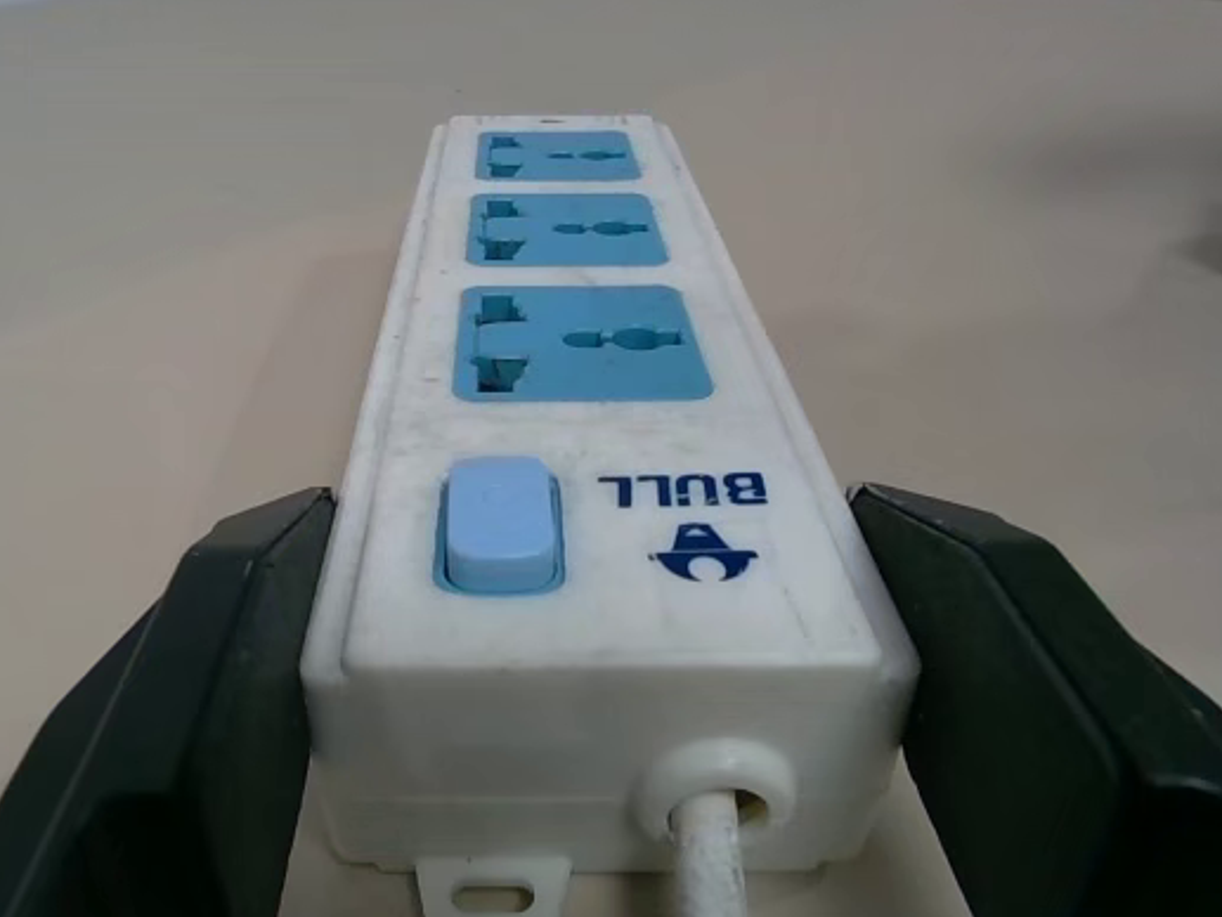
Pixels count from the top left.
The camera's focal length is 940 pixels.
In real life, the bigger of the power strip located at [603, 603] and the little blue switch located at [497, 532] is the power strip.
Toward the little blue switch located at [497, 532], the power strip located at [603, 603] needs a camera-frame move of 0.010 m left, 0.006 m up and 0.003 m forward.
